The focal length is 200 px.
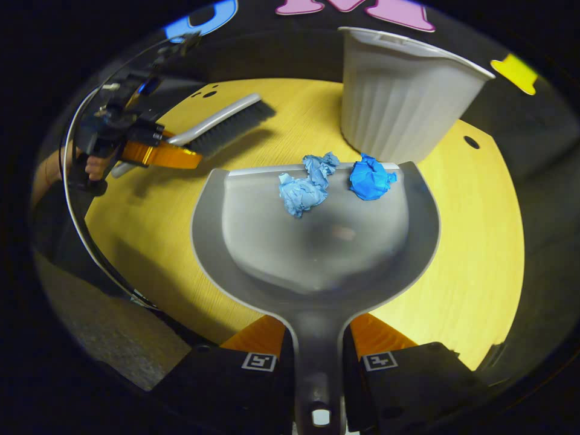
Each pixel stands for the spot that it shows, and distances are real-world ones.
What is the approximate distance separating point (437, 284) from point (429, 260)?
116mm

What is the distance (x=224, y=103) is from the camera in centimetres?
42.6

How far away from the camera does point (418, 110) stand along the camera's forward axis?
5.51 inches

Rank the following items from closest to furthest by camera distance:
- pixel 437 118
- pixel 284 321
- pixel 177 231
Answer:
pixel 284 321
pixel 437 118
pixel 177 231

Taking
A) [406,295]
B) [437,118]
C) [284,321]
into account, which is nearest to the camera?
[284,321]

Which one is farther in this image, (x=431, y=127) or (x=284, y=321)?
(x=431, y=127)

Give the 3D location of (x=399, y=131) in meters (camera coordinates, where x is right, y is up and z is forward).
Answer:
(0.129, 0.122, 0.187)

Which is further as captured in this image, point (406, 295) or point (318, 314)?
point (406, 295)

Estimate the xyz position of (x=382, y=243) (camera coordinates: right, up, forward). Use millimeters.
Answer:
(84, -27, 161)

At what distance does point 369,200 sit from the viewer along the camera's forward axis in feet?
0.583

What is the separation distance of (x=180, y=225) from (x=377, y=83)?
337 mm

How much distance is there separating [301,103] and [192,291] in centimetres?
45.1

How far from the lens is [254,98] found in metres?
0.198

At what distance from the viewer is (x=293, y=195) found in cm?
18.7

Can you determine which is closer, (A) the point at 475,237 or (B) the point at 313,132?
(A) the point at 475,237

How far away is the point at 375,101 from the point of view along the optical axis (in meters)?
0.169

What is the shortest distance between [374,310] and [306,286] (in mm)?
97

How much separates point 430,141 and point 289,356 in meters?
0.284

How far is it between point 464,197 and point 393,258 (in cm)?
20.8

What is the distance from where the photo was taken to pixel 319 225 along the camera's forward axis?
0.180m

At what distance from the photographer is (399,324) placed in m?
0.162

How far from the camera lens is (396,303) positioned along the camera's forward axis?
17.5 centimetres

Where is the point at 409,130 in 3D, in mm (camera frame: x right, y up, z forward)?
(138, 121, 176)
